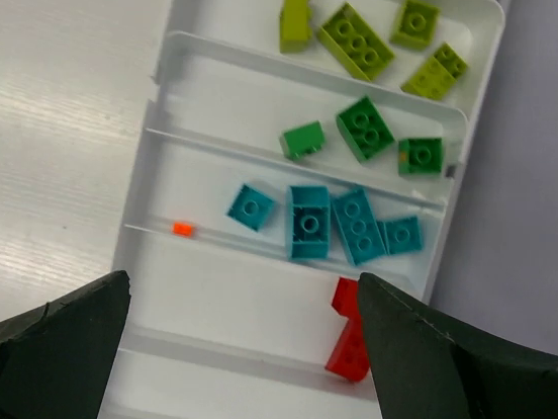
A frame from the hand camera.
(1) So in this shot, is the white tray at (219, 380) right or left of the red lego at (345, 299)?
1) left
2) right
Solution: 1
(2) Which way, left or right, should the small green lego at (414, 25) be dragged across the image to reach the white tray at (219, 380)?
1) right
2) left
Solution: 2
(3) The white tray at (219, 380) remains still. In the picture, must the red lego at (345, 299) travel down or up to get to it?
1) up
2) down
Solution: 2
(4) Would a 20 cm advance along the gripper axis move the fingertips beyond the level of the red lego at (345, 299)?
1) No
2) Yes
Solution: 2
